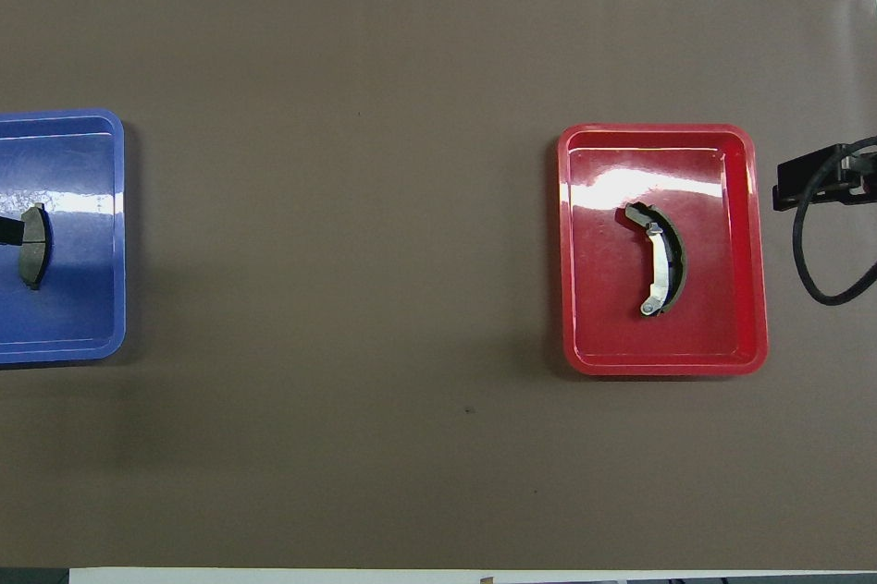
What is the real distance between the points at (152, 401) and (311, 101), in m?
0.46
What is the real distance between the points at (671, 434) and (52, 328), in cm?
83.1
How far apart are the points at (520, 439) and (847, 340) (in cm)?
45.7
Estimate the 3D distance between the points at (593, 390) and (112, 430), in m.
0.64
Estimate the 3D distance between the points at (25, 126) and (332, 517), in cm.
66.1
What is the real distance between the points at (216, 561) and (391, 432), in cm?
27.7
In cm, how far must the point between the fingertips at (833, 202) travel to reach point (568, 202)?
34.0
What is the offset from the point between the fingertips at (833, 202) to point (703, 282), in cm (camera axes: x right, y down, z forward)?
7.5, 8.1, 32.8
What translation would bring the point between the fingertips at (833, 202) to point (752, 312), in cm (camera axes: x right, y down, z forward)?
12.7, 12.0, 30.6
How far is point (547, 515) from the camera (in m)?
0.82
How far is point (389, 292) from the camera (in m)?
0.85
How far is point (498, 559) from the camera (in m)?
0.81
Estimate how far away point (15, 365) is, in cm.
83.1
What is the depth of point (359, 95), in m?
0.89
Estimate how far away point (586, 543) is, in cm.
81.4
